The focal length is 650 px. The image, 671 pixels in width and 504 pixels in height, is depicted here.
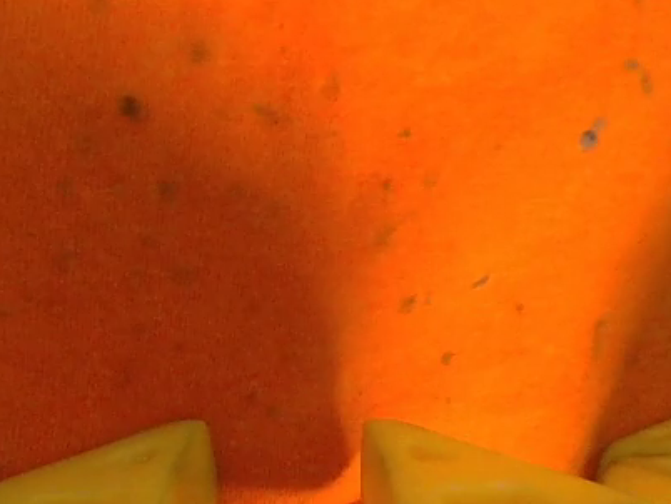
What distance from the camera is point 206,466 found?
0.304 feet

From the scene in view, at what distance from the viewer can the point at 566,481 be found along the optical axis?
0.075 meters

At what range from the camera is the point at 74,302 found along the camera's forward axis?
0.081 meters

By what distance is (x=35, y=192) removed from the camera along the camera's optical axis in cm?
7.6

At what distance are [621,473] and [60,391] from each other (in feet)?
0.325

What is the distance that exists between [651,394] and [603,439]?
1.6cm

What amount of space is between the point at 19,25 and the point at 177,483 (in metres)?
0.056

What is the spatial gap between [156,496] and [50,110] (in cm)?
4.6

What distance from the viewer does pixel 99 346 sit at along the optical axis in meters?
0.083

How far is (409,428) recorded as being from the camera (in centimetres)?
8.8

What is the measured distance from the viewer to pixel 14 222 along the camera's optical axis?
76 mm

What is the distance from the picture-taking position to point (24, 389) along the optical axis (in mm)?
79

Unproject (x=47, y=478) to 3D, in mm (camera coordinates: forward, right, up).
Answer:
(72, -33, -26)

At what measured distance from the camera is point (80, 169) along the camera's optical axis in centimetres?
7.8

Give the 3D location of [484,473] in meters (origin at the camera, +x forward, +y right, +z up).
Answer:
(0.076, 0.016, -0.024)

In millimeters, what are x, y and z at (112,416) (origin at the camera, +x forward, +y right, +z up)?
(85, -30, -22)
